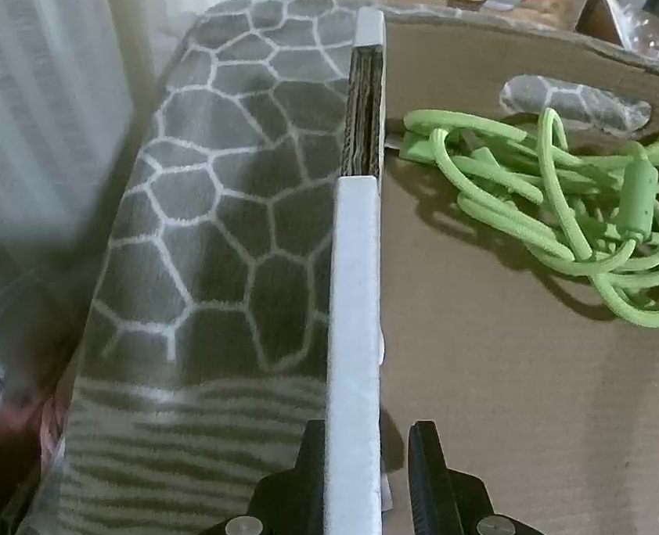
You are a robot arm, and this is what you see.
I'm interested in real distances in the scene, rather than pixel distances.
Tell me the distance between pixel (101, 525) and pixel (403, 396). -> 10.5 cm
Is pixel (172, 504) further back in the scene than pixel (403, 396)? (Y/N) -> N
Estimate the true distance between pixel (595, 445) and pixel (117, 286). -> 17.1 cm
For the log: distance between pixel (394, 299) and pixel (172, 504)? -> 9.9 cm
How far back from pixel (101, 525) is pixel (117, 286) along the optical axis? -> 3.6 cm
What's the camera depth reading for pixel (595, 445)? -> 13.1 cm
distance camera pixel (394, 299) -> 16.0 cm
